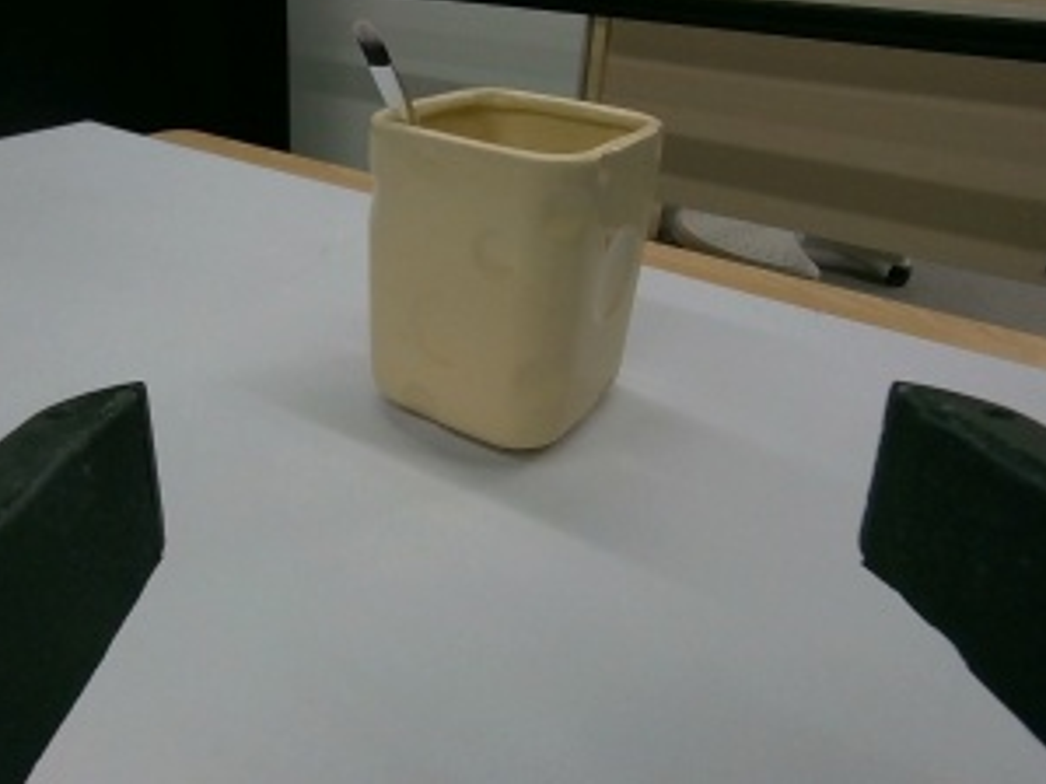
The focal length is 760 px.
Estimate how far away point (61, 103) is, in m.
1.242
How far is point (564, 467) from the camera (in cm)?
26.9
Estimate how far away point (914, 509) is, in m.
0.077
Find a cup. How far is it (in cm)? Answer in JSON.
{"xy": [509, 260], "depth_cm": 23.0}
